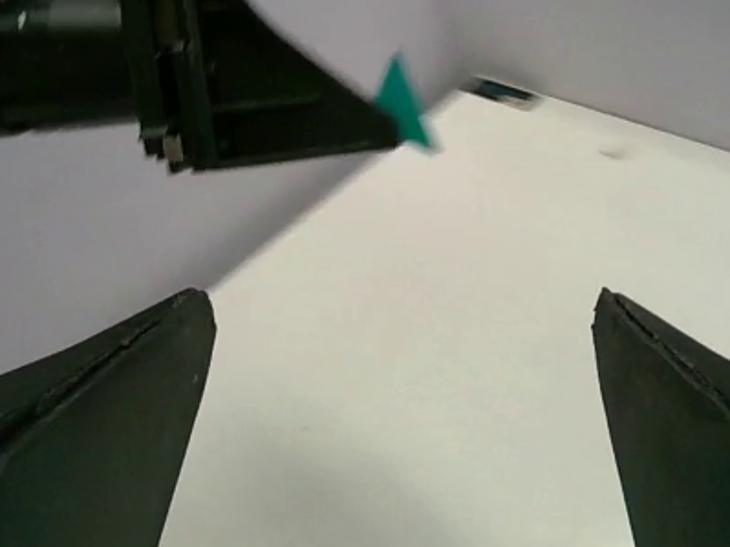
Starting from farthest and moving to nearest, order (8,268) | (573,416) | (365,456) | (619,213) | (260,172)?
(260,172) > (8,268) > (619,213) > (365,456) > (573,416)

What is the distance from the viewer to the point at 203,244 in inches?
34.41

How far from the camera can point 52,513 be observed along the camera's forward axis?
0.309ft

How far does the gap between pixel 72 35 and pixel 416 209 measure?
569mm

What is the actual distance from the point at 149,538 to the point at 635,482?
8.2cm

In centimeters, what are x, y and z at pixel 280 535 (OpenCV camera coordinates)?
(-6.7, 21.0, 59.8)

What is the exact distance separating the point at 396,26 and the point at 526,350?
487mm

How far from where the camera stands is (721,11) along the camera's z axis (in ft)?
1.988

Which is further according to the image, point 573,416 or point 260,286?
point 260,286

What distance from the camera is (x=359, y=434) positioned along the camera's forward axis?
63.6 centimetres

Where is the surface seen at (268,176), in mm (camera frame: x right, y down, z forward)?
(-118, -120, 889)

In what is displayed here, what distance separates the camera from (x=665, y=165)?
72.4 centimetres

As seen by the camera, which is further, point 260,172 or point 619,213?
point 260,172

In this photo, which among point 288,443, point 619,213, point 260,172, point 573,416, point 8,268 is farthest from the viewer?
point 260,172

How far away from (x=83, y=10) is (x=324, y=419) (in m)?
0.454

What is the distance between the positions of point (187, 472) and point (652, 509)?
2.031 feet

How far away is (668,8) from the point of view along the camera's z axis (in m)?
0.649

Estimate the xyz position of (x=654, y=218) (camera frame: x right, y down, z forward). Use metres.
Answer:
(0.285, -0.054, 0.681)

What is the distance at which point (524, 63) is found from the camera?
0.880 meters

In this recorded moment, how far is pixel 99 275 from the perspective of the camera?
81.3 centimetres

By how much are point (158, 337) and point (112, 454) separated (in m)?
0.022

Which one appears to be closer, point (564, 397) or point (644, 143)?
point (564, 397)

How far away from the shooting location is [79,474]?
10.0cm
